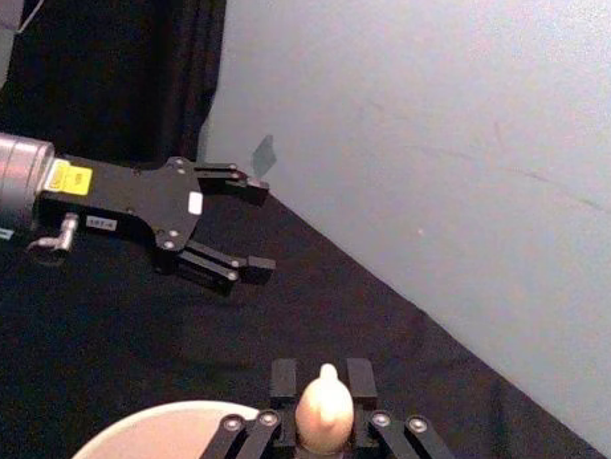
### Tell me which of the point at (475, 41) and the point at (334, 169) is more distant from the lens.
point at (334, 169)

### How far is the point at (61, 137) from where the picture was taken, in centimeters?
91.9

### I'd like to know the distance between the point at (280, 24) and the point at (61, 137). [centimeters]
45.2

